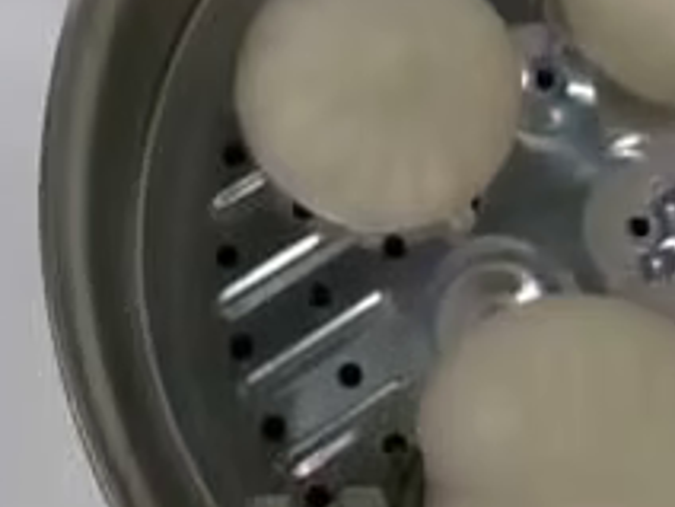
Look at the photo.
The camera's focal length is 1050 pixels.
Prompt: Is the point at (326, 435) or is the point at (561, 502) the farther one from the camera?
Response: point at (326, 435)

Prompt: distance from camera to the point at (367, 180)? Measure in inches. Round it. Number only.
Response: 10

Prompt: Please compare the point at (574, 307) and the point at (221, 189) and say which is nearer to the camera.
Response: point at (574, 307)

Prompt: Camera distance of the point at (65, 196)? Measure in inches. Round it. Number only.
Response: 9

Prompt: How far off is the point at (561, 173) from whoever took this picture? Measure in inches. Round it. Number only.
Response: 12

